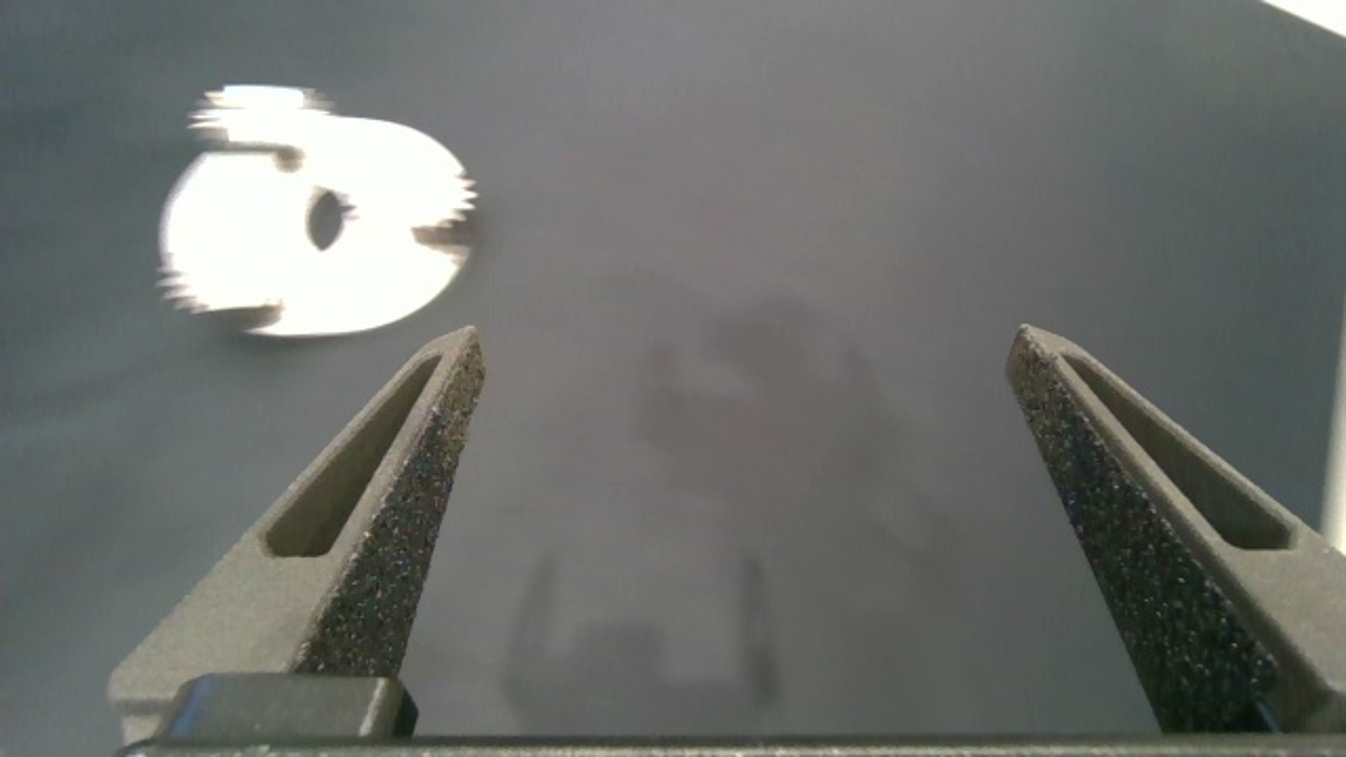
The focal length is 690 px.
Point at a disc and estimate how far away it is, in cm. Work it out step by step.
Location: (276, 232)
Endpoints: (178, 181), (460, 266)
Size in the image = sqrt((460 - 178)^2 + (266 - 181)^2) = 295 px
Actual size ≈ 16.5 cm
Distance = focal length * actual size / size in the image = 690 * 16.5 / 295 = 38.6 cm
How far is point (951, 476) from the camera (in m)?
0.380
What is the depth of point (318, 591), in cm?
7.2
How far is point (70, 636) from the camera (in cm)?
31.3
